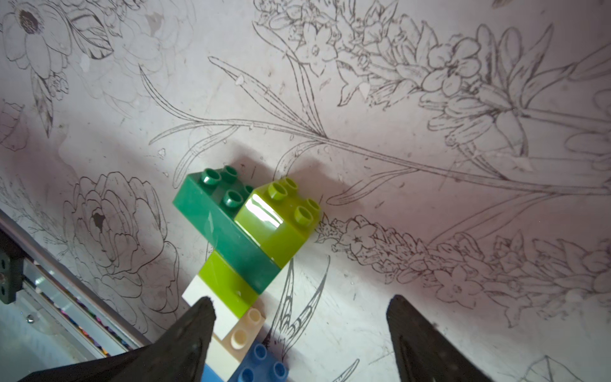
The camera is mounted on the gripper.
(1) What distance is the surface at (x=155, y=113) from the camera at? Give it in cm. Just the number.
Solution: 14.5
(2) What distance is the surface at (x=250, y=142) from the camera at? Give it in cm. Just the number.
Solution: 12.7
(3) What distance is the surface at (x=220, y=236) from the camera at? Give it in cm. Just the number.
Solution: 10.5
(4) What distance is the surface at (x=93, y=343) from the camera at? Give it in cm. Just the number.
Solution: 21.6
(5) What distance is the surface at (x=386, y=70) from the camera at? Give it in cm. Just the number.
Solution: 10.0
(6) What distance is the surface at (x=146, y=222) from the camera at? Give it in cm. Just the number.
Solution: 16.5
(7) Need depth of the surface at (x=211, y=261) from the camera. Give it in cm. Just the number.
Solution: 11.0
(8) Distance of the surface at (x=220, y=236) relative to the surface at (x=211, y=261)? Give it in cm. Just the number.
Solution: 1.6
